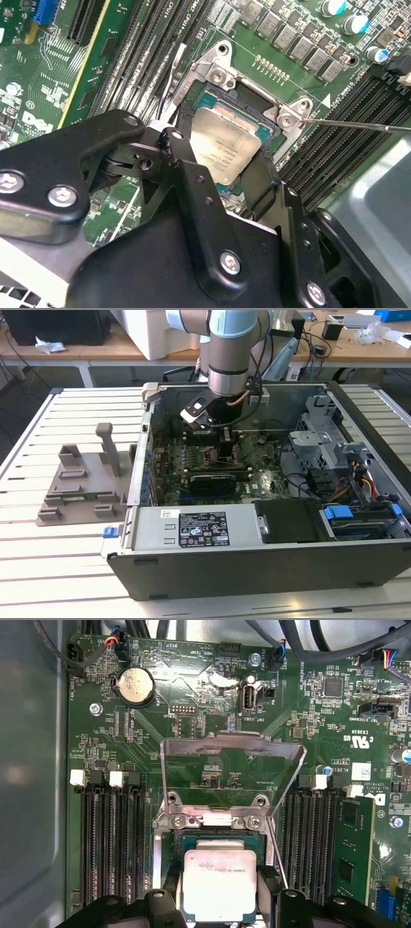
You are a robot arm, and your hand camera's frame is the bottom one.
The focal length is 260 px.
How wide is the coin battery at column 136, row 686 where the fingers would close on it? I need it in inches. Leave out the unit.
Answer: 0.9
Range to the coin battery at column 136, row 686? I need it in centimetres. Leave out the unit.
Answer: 14.9
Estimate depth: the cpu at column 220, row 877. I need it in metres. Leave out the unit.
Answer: 0.149
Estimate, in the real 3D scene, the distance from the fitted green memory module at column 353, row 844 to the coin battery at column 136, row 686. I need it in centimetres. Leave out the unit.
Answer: 15.7
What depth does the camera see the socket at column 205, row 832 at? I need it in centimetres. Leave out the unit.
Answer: 15.6
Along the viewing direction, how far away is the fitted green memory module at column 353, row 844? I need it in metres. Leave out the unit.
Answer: 0.147
